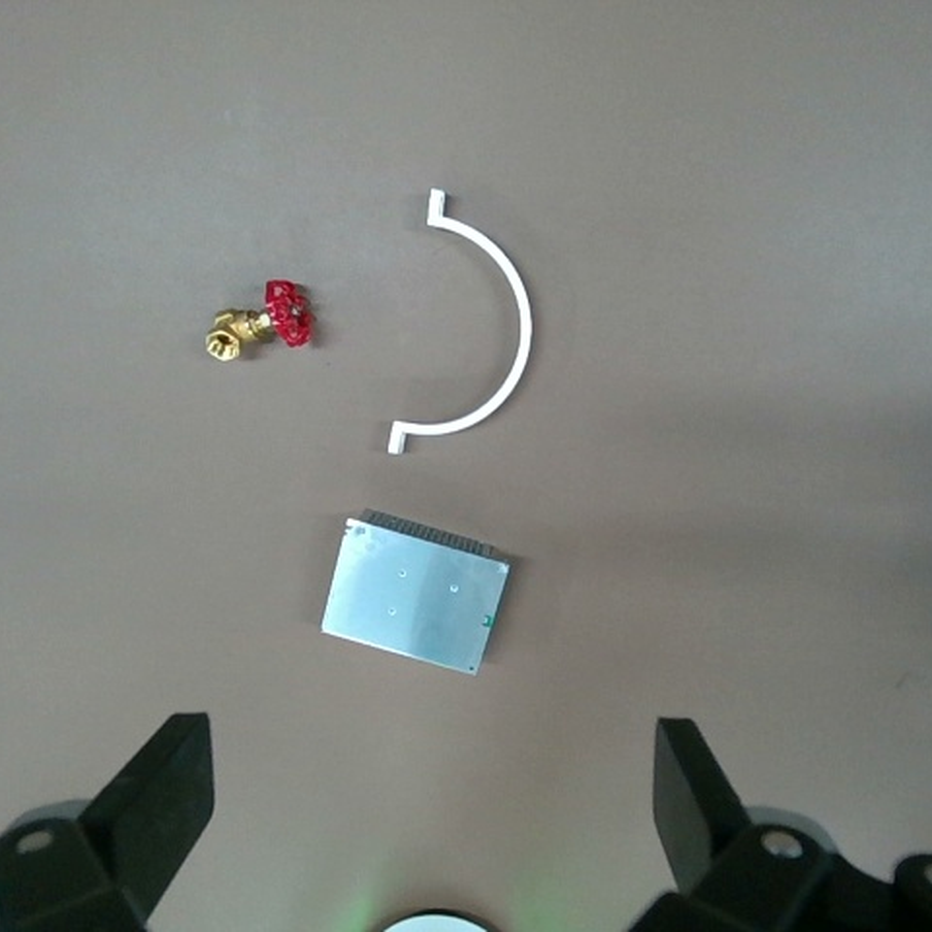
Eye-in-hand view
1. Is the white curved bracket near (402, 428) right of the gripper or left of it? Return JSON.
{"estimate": "left"}
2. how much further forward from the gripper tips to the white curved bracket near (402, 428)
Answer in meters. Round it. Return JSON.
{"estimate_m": 0.42}
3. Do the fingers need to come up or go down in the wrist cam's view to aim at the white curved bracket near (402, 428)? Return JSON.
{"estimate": "up"}
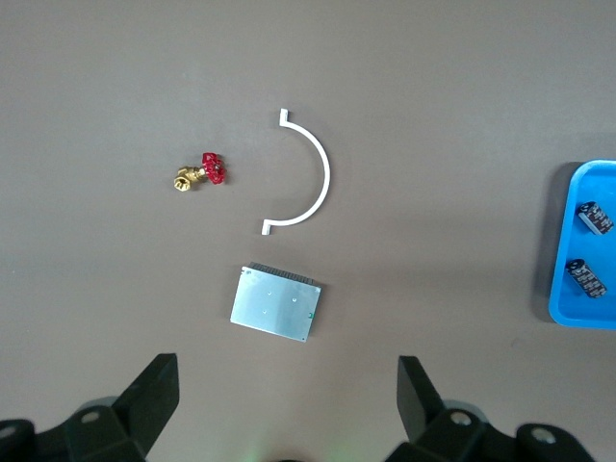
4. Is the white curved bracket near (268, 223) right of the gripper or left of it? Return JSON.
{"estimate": "left"}
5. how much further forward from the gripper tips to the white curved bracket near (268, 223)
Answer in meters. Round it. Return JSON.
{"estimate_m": 0.43}
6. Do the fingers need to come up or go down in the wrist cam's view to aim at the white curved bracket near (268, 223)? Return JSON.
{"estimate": "up"}
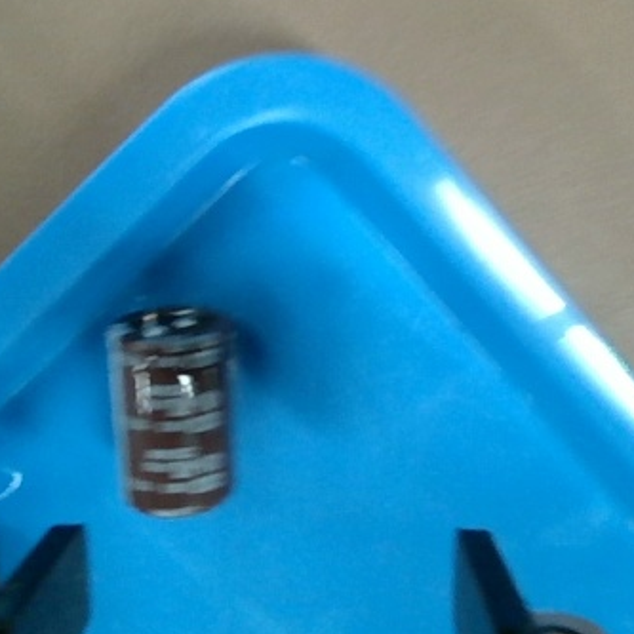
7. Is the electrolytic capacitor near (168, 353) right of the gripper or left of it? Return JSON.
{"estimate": "left"}
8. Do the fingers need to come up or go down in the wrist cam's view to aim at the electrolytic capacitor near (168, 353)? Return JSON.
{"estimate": "up"}
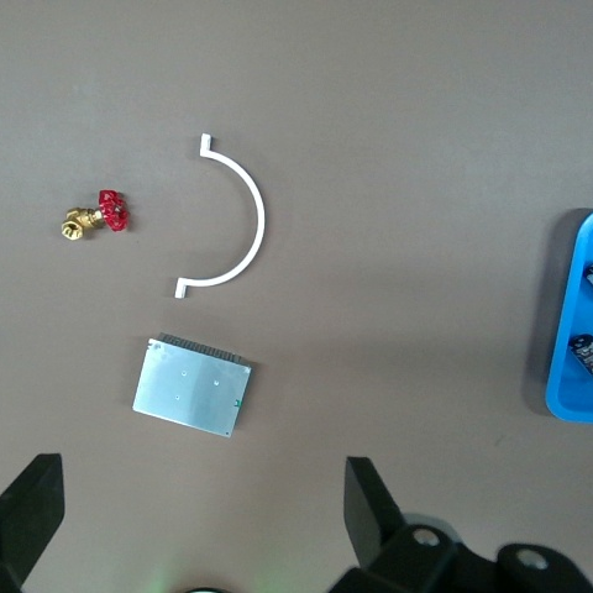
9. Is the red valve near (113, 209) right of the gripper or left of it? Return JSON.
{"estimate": "left"}
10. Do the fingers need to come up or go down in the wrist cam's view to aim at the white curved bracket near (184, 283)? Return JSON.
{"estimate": "up"}
